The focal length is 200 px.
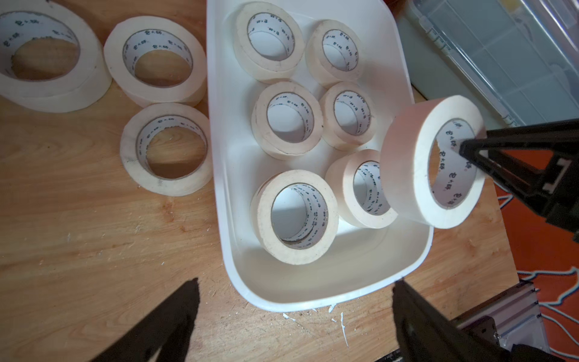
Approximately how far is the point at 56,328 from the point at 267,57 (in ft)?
1.421

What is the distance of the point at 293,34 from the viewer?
345 millimetres

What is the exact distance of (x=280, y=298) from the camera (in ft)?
0.760

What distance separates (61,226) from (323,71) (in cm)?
41.8

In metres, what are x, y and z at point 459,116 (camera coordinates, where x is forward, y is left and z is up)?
(0.188, -0.155, 0.051)

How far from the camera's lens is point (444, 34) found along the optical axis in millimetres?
367

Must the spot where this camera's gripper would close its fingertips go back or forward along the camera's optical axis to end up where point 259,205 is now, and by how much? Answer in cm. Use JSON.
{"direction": "forward", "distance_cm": 15.1}

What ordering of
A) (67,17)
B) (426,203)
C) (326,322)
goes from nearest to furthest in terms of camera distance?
1. (426,203)
2. (67,17)
3. (326,322)

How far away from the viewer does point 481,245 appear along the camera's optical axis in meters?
0.501

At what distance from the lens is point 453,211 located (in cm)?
19.7

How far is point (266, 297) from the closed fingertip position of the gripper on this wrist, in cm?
15.1

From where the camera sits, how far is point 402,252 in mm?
327

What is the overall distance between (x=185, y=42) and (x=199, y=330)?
367 mm

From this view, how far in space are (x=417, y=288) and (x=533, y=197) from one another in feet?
0.983

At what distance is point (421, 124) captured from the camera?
0.172 meters

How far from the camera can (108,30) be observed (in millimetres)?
284

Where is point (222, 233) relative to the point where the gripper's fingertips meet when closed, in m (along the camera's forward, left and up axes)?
(0.117, 0.073, -0.007)

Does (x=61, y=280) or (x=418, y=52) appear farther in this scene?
(x=418, y=52)

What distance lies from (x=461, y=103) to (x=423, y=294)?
38.4 centimetres

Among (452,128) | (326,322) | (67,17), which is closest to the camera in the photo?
(452,128)

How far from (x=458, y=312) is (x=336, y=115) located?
47.4cm

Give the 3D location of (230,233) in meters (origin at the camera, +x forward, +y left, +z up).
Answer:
(0.225, 0.068, -0.061)

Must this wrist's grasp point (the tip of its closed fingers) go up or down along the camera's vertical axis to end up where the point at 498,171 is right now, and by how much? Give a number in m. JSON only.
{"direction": "up", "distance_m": 0.054}

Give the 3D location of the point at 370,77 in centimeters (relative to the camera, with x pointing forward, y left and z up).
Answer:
(40.8, -15.7, 18.3)

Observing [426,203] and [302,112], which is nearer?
[426,203]

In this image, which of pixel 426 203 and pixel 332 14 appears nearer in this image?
pixel 426 203

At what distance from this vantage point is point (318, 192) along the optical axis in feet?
0.916
